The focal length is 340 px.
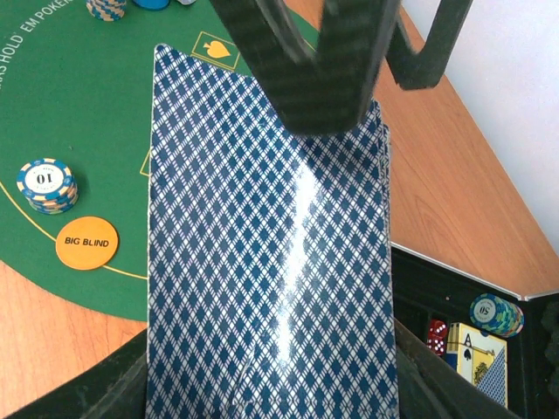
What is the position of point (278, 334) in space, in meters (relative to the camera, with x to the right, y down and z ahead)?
(0.000, 0.028, 0.074)

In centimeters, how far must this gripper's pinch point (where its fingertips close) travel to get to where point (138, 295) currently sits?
24.2

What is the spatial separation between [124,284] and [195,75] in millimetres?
264

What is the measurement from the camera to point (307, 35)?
50.7 centimetres

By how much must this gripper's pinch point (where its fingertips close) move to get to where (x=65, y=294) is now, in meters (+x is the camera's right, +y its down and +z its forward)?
(-0.179, 0.039, 0.185)

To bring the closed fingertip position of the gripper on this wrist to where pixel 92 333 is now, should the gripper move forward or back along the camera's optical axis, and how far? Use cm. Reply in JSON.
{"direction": "forward", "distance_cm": 18.2}

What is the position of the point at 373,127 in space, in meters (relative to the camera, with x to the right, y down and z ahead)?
(0.024, -0.021, 0.089)

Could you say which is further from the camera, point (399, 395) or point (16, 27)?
point (16, 27)

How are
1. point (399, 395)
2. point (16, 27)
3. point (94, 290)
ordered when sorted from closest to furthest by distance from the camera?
1. point (399, 395)
2. point (94, 290)
3. point (16, 27)

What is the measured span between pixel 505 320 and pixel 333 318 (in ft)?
1.25

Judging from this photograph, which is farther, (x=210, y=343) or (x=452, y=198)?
(x=452, y=198)

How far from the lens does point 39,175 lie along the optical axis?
0.29 meters

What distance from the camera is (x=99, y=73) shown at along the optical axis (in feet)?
1.22

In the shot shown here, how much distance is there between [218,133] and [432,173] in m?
0.46

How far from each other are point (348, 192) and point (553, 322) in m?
0.41

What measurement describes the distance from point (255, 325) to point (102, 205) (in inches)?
11.55

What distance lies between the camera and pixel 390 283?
0.08 meters

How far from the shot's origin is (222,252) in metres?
0.08

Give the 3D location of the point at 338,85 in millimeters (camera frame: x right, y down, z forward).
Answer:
(11, -22, 61)

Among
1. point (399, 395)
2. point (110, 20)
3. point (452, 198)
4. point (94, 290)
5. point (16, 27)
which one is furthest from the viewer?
point (452, 198)

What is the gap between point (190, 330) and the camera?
0.07 metres

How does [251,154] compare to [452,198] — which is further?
[452,198]

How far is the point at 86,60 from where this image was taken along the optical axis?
1.222ft

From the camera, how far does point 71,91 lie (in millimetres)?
352

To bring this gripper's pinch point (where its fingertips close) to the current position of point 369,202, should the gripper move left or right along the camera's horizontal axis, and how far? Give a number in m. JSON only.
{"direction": "right", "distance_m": 0.020}

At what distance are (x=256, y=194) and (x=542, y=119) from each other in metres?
0.57

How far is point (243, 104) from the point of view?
8.5cm
